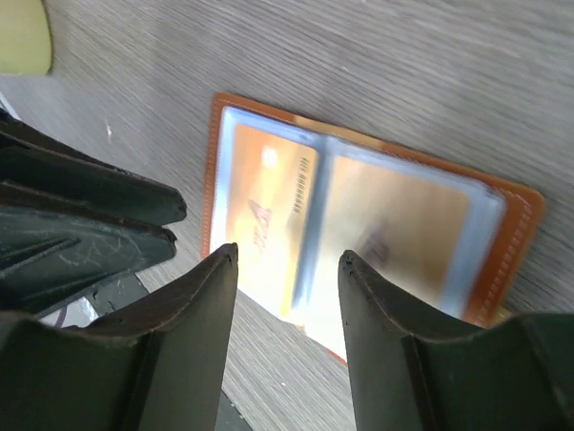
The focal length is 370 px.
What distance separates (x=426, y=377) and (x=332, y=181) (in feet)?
0.351

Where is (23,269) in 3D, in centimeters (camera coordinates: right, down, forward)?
(-10.0, 2.0, 14.3)

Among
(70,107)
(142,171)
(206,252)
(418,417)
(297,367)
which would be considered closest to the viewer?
(418,417)

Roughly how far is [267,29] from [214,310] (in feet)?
0.435

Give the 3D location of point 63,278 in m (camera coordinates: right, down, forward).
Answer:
(-0.089, 0.025, 0.150)

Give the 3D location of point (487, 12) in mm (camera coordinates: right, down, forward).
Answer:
(62, -63, 113)

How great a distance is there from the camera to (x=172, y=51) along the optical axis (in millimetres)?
226

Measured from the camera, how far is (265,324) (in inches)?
8.51

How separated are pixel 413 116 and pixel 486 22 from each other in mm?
36

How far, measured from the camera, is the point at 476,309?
130 millimetres

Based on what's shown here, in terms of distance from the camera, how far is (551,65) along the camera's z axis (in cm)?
10.4

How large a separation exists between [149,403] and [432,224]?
10.7 cm

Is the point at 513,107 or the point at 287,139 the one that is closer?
the point at 513,107

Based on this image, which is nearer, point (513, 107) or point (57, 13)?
point (513, 107)

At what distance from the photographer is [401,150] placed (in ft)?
0.458

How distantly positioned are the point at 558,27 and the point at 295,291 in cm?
14.0

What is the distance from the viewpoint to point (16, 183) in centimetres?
15.6

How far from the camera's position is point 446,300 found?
134mm

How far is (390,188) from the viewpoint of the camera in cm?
14.0

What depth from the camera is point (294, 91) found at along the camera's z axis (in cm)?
16.9

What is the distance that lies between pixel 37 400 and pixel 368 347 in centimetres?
6.9

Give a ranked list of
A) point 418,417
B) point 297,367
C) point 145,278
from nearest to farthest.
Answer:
1. point 418,417
2. point 297,367
3. point 145,278
